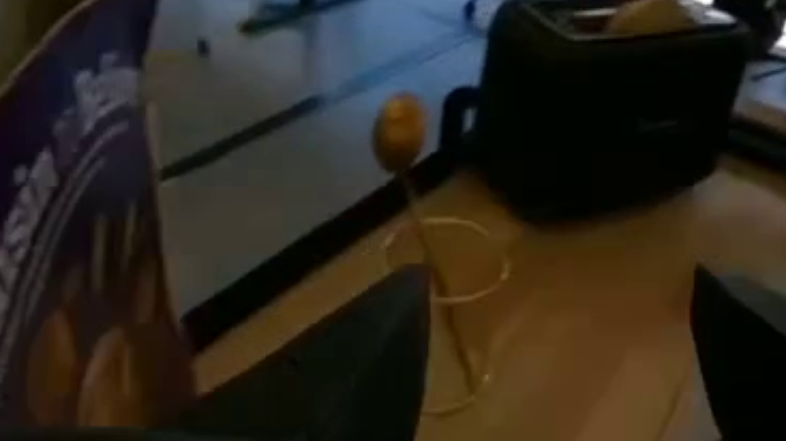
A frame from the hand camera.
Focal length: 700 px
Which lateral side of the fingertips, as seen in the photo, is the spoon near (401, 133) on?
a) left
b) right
a

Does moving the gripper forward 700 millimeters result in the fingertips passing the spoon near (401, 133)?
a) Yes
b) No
a

